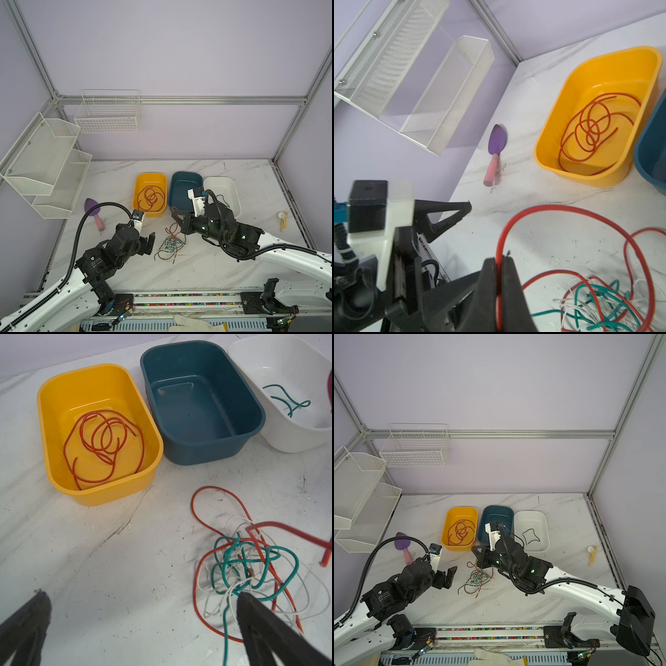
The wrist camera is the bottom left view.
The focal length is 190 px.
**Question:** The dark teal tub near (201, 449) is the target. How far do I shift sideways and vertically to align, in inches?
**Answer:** 3.3 in to the right, 1.0 in up.

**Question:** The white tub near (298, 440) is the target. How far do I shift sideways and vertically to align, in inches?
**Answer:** 9.7 in to the right, 1.2 in up.

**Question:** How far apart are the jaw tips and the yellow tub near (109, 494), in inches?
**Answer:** 7.3 in.

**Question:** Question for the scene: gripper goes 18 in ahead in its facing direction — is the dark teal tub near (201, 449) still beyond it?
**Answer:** No.

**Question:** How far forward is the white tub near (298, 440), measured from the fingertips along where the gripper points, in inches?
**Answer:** 9.3 in.

